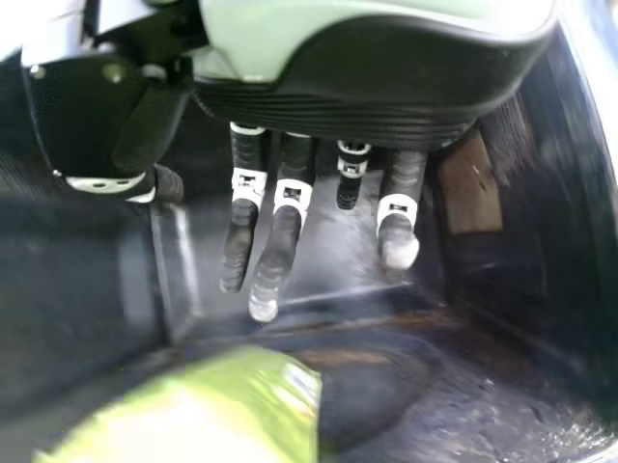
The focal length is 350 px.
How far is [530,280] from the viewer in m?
0.154

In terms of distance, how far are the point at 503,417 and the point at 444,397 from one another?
0.131ft

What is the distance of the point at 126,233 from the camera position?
0.337 metres

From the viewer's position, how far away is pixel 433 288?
36.5 cm

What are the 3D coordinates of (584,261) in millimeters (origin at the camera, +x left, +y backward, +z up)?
(-94, -104, -19)

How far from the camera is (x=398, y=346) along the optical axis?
268mm

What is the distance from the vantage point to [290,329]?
373 mm

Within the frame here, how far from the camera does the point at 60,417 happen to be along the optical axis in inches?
6.28

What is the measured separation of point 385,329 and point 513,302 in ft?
0.550

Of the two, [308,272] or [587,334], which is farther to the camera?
[308,272]

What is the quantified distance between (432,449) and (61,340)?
274mm

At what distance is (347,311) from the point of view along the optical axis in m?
0.379

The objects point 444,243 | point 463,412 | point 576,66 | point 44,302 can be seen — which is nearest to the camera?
point 576,66

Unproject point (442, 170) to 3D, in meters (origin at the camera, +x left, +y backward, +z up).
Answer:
(-0.101, -0.285, 0.032)

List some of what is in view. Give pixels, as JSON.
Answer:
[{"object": "biscuit packet", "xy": [209, 416]}]

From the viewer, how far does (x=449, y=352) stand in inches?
8.67

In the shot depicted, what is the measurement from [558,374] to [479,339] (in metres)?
0.100

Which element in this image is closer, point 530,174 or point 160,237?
point 530,174
